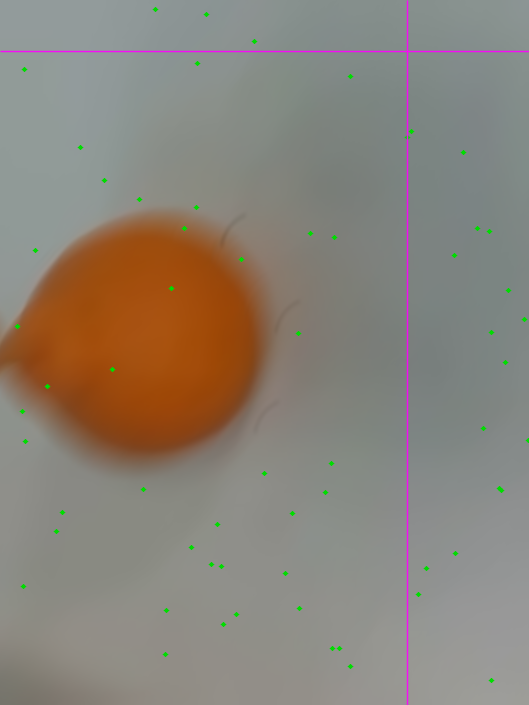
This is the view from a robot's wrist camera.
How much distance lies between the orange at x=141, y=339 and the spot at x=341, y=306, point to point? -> roughly 0.068 metres
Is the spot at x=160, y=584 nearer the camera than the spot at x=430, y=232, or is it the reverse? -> the spot at x=430, y=232
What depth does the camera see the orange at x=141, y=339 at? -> roughly 0.448 metres
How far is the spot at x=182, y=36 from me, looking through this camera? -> roughly 0.507 metres
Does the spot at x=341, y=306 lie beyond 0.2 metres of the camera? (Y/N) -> Y
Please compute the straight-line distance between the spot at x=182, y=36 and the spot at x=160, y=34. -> roughly 0.011 metres
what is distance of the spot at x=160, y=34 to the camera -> roughly 0.514 metres
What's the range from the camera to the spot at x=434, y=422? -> roughly 0.448 metres
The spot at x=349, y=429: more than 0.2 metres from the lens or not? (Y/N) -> Y
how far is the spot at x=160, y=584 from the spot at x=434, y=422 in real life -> roughly 0.142 metres
